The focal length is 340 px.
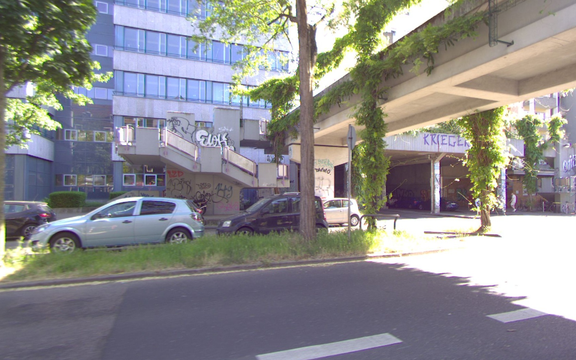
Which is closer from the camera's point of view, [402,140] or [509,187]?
[402,140]

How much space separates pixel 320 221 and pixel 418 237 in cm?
303

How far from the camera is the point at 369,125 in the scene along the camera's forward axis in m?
11.8

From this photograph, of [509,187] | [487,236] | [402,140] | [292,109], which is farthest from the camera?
[509,187]

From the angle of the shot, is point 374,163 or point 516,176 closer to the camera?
point 374,163

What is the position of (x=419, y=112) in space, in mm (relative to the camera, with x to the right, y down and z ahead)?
(6147, -2999, 15593)

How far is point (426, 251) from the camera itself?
8.71m

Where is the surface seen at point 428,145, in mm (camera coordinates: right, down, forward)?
(11097, -2619, 26454)

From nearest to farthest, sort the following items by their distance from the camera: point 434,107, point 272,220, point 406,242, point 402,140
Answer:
point 406,242, point 272,220, point 434,107, point 402,140

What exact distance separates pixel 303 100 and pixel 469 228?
9498mm

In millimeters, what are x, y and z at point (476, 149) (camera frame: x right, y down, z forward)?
(7818, -1218, 13778)

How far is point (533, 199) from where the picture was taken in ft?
119

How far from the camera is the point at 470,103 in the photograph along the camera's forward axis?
13000mm

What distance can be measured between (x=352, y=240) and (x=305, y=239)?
1.20m

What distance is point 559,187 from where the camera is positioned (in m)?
29.1

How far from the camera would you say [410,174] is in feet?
138

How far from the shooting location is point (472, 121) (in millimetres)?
13819

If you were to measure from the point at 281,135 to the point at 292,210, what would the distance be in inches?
509

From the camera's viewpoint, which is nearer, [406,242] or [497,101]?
[406,242]

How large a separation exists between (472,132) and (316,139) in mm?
10074

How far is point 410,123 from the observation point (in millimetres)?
16369

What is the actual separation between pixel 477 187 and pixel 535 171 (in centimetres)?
2286

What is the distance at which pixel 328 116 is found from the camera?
16.6 metres
